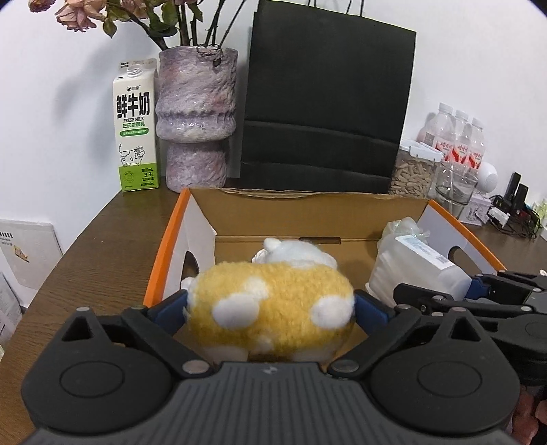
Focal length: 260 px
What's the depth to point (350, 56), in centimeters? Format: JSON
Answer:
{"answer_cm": 30.5}
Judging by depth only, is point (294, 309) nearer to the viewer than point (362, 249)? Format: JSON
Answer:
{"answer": true}
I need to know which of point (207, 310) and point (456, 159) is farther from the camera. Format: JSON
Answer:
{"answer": "point (456, 159)"}
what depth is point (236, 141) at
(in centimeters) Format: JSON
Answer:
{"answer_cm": 43.7}
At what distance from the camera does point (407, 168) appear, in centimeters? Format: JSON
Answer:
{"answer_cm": 40.5}
